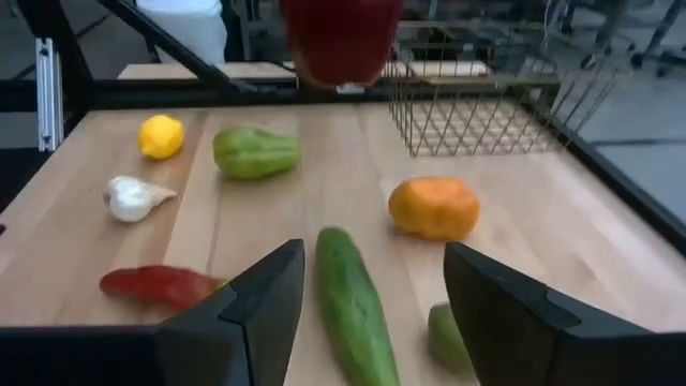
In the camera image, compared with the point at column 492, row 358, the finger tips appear higher.
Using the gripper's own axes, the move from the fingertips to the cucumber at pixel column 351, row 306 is 0.7 centimeters left, 11.6 centimeters down and 12.3 centimeters forward.
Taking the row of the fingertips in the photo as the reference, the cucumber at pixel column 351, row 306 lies below it.
